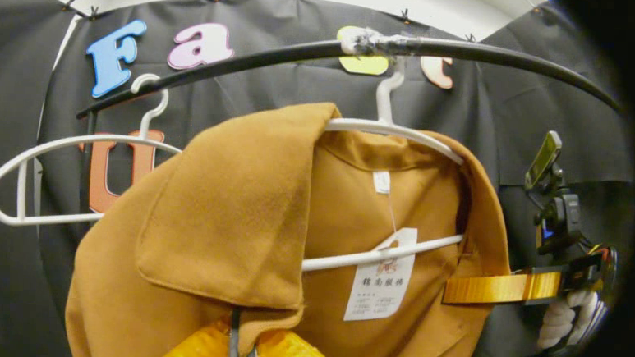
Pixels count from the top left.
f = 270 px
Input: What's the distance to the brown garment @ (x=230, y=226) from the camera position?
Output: Roughly 97 millimetres.
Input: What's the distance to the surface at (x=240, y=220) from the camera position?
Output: Roughly 98 millimetres.
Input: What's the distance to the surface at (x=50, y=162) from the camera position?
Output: Roughly 492 millimetres.
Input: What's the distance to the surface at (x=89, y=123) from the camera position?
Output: Roughly 275 millimetres.
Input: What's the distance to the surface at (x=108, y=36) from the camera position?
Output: Roughly 580 millimetres.
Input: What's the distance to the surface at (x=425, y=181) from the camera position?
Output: Roughly 200 millimetres.
